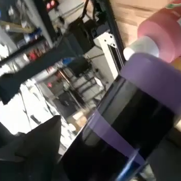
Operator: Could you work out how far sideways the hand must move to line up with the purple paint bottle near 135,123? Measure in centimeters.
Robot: Probably 1.2 cm to the right.
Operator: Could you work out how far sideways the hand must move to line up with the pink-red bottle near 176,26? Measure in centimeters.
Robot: Probably 7.0 cm to the right.
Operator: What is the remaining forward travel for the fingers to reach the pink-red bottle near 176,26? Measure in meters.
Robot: Approx. 0.061 m.
